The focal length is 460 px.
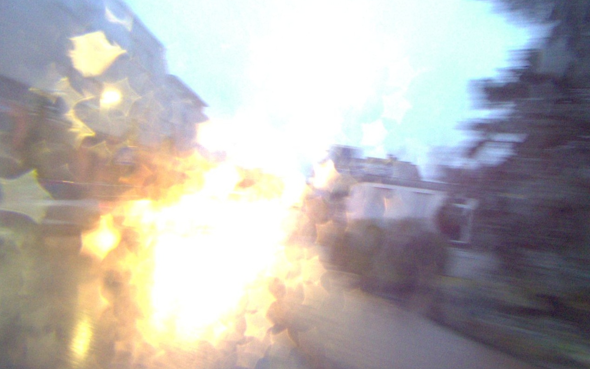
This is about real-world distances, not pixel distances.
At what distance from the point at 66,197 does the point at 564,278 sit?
35.0ft

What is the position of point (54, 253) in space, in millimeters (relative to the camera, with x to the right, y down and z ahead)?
(-4772, 1336, 9438)

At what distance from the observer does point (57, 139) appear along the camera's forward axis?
21.5 metres

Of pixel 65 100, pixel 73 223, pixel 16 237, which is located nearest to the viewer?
pixel 16 237

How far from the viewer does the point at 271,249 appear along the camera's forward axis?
57.2 feet

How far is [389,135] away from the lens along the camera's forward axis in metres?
12.7

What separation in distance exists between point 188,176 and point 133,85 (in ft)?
38.3

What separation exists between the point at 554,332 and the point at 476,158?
10.8 ft

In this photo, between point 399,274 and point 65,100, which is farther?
point 65,100

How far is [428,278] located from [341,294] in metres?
2.00

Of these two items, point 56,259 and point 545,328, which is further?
point 56,259

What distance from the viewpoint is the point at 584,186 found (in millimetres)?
5425

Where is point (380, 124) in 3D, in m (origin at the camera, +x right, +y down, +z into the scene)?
(2.39, -1.61, 12.75)

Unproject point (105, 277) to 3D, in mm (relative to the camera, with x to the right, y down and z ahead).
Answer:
(-8303, 3988, 20666)

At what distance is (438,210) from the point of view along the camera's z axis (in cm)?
2610

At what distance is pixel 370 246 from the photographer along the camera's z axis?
8.95 metres

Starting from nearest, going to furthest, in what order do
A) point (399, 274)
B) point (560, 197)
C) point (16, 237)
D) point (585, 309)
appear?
point (560, 197) → point (585, 309) → point (399, 274) → point (16, 237)

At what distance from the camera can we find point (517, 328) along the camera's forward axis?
237 inches

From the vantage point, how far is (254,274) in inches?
406

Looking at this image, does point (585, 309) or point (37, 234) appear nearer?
point (585, 309)

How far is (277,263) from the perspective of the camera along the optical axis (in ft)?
39.8

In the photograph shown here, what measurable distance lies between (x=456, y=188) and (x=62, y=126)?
19.3m

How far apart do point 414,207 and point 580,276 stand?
21.1 meters
